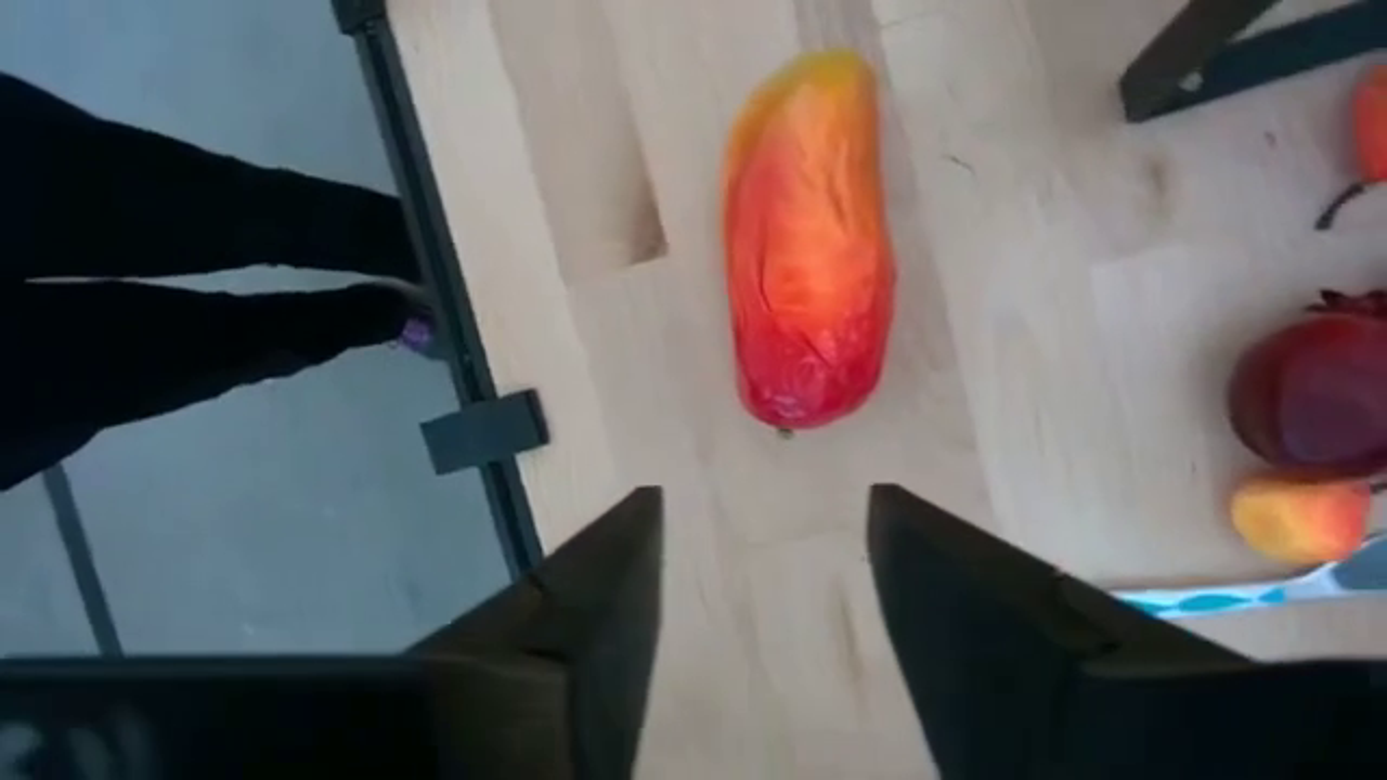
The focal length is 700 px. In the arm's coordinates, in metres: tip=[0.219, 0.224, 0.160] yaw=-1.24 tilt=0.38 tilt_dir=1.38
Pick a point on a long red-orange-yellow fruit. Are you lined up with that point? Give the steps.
Long red-orange-yellow fruit: pixel (807, 239)
Going straight down, the gripper lands at: (856, 391)
Offset right in the picture ≈ -0.014 m
Offset up in the picture ≈ 0.047 m
Picture right, in the arm's axes = (cos(yaw), sin(yaw)) = (cos(-1.24), sin(-1.24)) = (0.325, -0.946)
Picture up, in the arm's axes = (-sin(yaw), cos(yaw)) = (0.946, 0.325)
Move = offset right * picture right + offset up * picture up = -0.014 * (0.325, -0.946) + 0.047 * (0.946, 0.325) = (0.040, 0.029) m
Goal = tip + move = (0.219, 0.224) + (0.040, 0.029) = (0.259, 0.253) m
Length of the move = sqrt(0.040^2 + 0.029^2) = 0.049 m
Lined up (within 0.02 m)? 0.049 >= 0.02, so no
